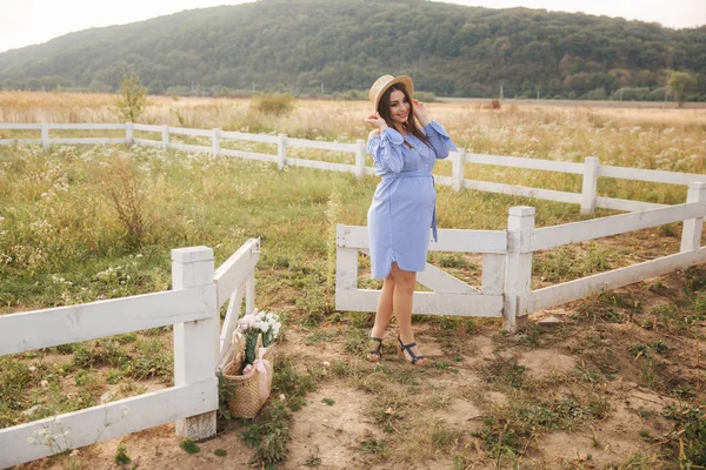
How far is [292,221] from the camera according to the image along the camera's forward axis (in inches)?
354

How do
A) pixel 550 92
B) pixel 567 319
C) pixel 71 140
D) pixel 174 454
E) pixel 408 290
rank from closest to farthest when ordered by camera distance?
pixel 174 454 < pixel 408 290 < pixel 567 319 < pixel 71 140 < pixel 550 92

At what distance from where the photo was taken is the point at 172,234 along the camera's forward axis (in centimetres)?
777

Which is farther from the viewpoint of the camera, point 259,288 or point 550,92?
point 550,92

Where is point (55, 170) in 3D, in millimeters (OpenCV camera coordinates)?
(-5020, -1083, 10594)

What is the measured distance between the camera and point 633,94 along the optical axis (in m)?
67.2

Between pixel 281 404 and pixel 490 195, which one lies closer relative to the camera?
pixel 281 404

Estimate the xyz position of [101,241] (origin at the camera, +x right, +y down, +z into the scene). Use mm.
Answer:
(-2903, 75, 7246)

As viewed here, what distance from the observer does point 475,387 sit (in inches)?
167

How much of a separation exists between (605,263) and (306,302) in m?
3.55

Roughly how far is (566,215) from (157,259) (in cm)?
638

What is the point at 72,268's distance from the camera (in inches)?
258

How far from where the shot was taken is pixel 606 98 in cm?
7062

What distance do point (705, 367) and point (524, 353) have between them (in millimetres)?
1290

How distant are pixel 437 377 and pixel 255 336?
4.39 feet

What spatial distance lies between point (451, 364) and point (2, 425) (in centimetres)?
294

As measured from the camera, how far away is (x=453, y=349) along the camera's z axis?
196 inches

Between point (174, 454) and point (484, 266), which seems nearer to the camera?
point (174, 454)

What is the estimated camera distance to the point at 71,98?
1086 inches

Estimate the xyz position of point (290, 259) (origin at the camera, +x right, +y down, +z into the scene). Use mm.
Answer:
(-722, 276, 7188)

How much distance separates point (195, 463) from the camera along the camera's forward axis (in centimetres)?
329

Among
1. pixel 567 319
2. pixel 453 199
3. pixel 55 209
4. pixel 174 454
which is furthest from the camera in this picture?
pixel 453 199

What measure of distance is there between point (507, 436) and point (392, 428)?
66 cm
